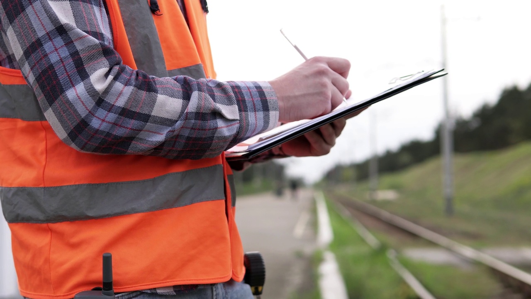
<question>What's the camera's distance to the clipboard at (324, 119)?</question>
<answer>80.8 centimetres from the camera.</answer>
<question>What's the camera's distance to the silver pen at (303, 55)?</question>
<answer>89.5 centimetres from the camera.</answer>
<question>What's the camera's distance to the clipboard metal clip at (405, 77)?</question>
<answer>88.4 centimetres from the camera.</answer>
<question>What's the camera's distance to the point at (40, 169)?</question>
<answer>76.7 centimetres from the camera.</answer>
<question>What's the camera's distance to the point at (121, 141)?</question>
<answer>74.1 centimetres from the camera.</answer>
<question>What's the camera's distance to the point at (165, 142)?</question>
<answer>75.3 centimetres from the camera.</answer>
